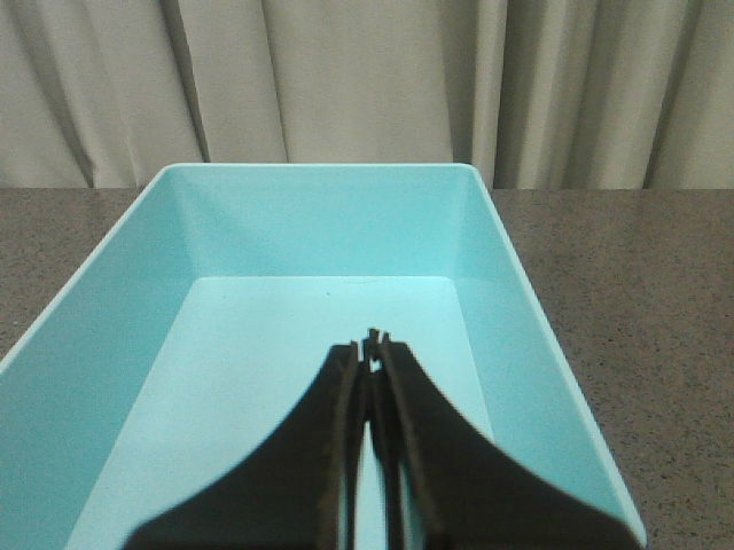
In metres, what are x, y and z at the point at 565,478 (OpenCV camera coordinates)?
(0.077, 0.089, 0.221)

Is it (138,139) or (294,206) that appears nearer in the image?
(294,206)

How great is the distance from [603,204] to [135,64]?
511 mm

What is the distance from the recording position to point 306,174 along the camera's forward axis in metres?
0.44

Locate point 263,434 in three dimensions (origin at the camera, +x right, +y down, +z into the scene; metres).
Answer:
(-0.062, 0.110, 0.336)

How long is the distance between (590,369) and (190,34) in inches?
18.13

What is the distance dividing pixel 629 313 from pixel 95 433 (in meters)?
0.38

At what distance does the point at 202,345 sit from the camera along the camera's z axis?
40.6 cm

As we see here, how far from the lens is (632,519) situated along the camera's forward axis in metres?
0.18

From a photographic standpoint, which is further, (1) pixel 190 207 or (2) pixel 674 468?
(1) pixel 190 207

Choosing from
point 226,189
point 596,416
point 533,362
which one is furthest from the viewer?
point 226,189

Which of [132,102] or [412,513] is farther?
[132,102]

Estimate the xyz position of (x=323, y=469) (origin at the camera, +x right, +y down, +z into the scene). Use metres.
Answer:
(-0.005, 0.027, 0.070)

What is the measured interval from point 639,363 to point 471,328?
0.383 ft

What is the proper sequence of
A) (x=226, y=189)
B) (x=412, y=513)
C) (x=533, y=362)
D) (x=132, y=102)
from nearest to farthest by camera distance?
(x=412, y=513)
(x=533, y=362)
(x=226, y=189)
(x=132, y=102)

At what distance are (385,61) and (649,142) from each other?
1.019 ft

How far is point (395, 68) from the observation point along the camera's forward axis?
0.58 meters

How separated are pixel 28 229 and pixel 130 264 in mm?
282

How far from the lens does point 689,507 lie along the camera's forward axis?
0.30m

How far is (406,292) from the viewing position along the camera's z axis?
18.22 inches

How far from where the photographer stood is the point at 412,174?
0.44m

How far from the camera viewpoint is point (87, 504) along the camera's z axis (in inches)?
11.65

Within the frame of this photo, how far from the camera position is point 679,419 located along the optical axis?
349 millimetres
